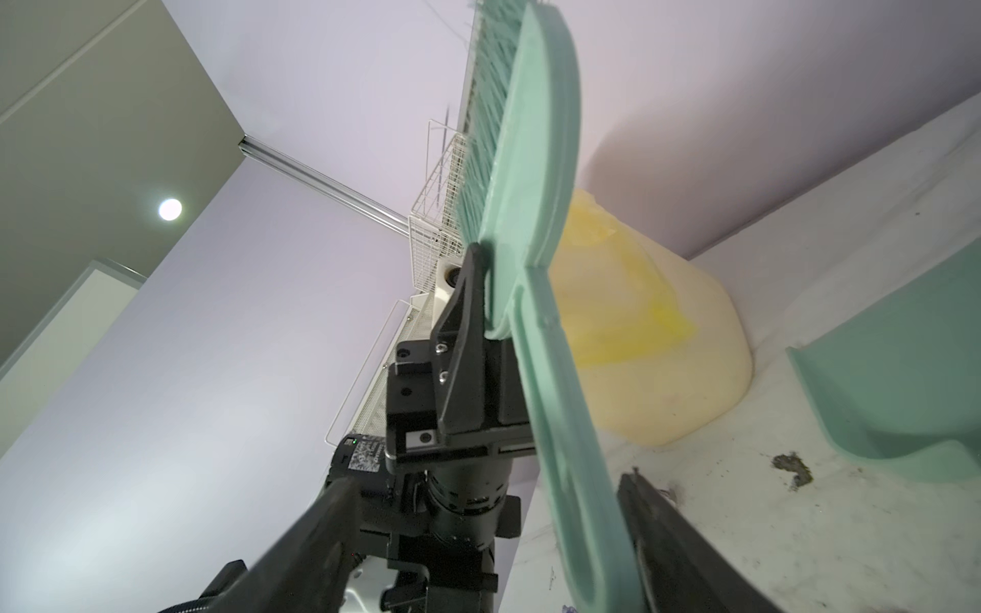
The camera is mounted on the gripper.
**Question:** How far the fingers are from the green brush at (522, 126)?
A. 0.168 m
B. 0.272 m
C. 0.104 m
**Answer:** C

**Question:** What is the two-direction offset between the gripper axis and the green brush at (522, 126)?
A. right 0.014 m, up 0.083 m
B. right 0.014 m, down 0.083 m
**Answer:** A

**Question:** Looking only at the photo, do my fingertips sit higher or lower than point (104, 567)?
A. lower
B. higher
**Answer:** B

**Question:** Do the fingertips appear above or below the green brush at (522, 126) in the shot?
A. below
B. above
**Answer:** A

